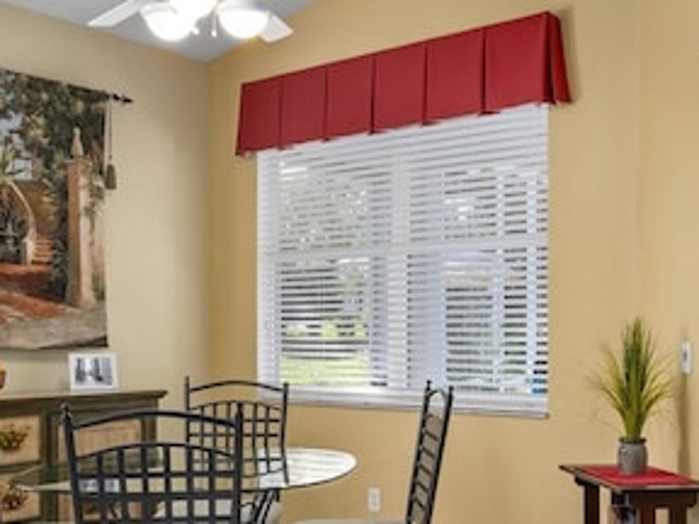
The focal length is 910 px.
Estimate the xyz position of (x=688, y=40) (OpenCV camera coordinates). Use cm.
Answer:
(129, -83, 356)

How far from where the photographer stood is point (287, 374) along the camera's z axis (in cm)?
527

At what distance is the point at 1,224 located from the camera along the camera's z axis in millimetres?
4551

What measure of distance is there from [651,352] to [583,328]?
417 millimetres

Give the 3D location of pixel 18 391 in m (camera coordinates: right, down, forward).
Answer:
(-1.65, 0.65, 4.52)

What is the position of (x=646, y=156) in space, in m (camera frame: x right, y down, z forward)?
(1.24, -0.43, 3.87)

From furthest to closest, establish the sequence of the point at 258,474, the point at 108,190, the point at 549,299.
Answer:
the point at 108,190 > the point at 549,299 > the point at 258,474

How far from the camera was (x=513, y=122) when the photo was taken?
4.46m

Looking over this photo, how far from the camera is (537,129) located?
438 cm

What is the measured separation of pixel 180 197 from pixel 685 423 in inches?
126

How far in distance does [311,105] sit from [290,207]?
23.3 inches

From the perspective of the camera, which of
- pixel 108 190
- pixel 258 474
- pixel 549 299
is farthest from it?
pixel 108 190

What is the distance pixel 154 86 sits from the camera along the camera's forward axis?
5.41 meters

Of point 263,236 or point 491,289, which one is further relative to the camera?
point 263,236

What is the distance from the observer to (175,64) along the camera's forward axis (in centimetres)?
556

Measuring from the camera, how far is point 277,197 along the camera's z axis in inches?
213

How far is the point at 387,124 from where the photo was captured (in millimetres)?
4802

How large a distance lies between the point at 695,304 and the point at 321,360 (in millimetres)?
2269

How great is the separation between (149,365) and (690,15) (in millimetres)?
3296

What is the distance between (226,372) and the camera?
550cm

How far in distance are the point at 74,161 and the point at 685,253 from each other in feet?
10.2

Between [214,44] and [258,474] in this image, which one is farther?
[214,44]

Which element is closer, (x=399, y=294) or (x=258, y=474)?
(x=258, y=474)
